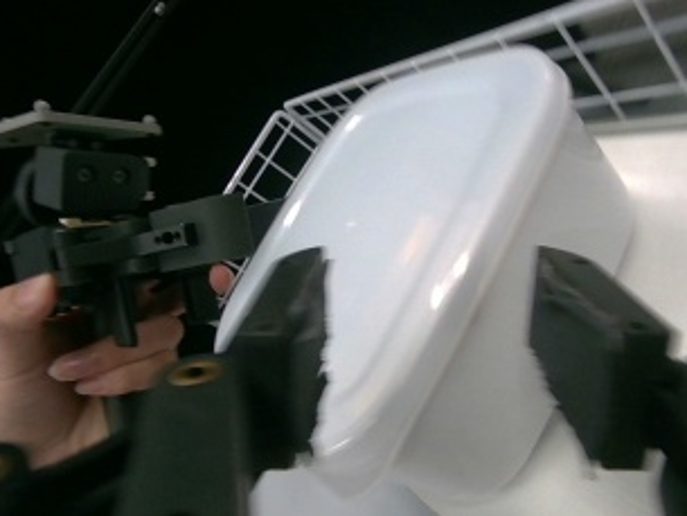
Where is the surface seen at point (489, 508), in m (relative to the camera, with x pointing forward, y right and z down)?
(0.335, 0.103, 0.176)

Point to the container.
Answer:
(442, 158)

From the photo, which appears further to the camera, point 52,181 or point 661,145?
point 661,145

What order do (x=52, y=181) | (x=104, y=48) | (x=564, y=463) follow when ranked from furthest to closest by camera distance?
1. (x=104, y=48)
2. (x=564, y=463)
3. (x=52, y=181)

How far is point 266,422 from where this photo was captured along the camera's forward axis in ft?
0.275

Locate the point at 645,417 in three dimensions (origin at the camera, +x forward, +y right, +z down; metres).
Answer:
(0.068, 0.045, 0.024)

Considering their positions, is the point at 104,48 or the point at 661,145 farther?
the point at 104,48

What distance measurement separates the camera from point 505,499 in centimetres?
32.9

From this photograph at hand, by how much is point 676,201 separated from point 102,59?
1.025 m

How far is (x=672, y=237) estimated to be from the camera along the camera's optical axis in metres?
0.318

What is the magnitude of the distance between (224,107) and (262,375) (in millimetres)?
1096

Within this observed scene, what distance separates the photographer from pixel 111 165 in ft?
0.878

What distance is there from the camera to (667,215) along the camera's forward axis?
328 millimetres

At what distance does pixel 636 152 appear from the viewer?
37.4cm

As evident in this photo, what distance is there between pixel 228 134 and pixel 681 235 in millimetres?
973

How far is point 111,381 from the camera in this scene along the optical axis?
30.3cm

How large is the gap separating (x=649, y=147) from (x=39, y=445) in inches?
18.65

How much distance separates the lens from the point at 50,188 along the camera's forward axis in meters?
0.247
